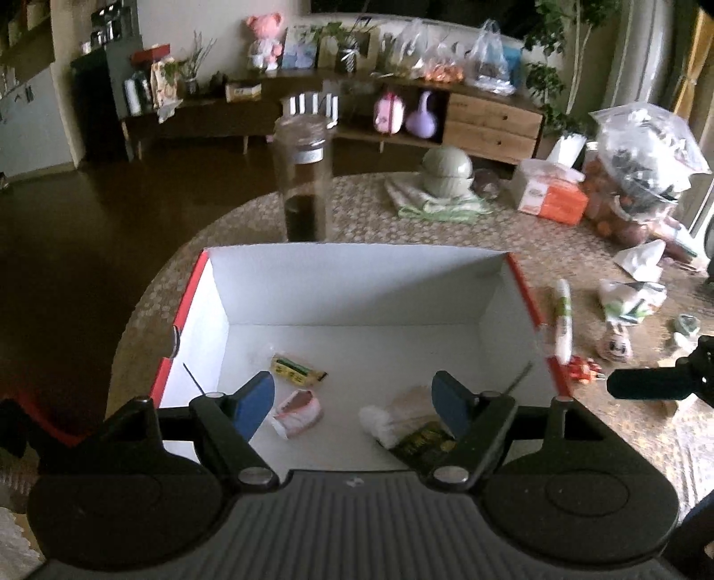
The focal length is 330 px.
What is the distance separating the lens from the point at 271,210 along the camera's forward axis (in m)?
0.504

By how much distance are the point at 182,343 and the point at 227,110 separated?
181.9 cm

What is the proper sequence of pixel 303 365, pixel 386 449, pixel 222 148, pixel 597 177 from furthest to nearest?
pixel 222 148 > pixel 597 177 > pixel 303 365 > pixel 386 449

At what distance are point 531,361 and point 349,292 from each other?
174 millimetres

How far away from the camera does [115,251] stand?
4.078 feet

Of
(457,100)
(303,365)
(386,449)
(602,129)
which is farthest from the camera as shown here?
(457,100)

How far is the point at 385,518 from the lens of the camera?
0.048 meters

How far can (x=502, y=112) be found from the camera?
134.9 cm

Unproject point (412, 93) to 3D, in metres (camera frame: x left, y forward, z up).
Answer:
(-0.300, 1.472, 1.043)

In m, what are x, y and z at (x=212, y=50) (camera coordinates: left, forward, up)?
(0.885, 1.528, 1.546)

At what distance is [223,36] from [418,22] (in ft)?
3.852

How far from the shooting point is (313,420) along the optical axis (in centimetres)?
26.8

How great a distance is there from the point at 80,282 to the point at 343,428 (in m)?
1.474

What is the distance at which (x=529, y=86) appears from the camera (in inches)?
54.24

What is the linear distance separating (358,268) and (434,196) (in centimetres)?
29.9

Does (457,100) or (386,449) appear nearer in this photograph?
(386,449)

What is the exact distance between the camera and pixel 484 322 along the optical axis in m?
0.336

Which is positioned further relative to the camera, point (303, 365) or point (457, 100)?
point (457, 100)

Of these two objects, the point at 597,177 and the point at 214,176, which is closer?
the point at 597,177

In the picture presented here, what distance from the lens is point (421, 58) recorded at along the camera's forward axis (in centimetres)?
129.5

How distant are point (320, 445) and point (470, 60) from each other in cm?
184.4

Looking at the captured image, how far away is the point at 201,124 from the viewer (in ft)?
5.346

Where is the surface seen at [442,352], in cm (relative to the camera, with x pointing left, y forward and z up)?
(-9.1, 33.1, -5.6)
